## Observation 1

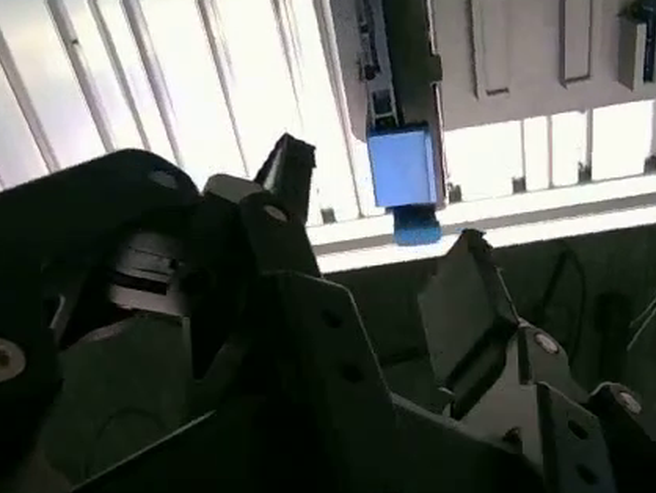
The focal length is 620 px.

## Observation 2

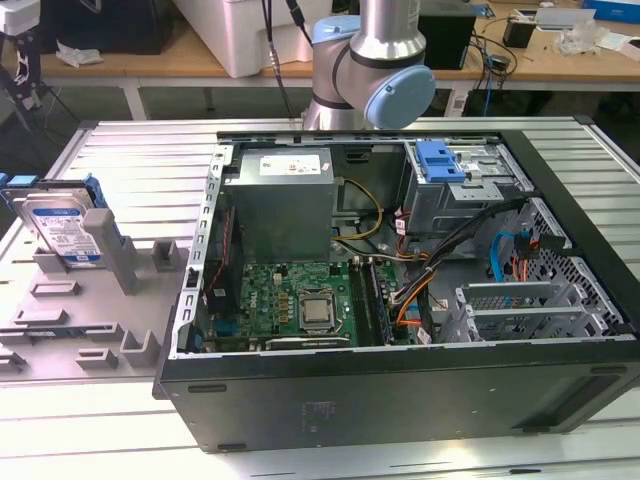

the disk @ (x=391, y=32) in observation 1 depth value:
187mm
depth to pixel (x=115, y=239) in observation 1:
97mm
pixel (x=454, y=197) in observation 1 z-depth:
389mm
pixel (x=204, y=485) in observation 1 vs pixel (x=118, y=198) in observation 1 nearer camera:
pixel (x=204, y=485) in observation 1
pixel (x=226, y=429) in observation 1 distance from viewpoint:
77mm
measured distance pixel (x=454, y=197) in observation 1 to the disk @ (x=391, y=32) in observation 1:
214mm
